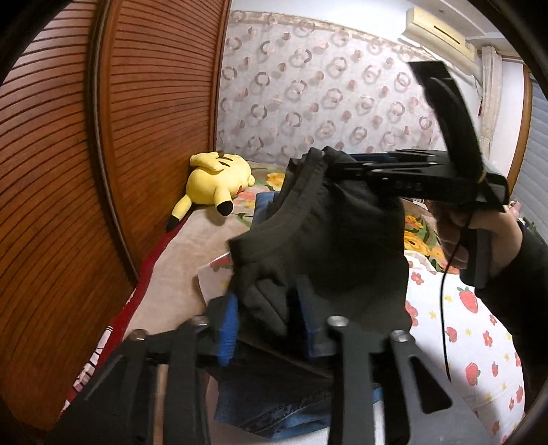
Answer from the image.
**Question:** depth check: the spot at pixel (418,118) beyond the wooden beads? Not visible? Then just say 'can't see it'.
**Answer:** can't see it

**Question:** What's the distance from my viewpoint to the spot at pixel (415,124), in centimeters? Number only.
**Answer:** 147.5

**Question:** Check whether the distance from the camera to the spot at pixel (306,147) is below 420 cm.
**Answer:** yes

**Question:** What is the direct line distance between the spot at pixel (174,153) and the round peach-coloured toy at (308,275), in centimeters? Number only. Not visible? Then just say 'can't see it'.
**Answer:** can't see it

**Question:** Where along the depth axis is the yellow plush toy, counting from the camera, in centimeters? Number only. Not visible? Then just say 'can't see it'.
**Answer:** 79.7

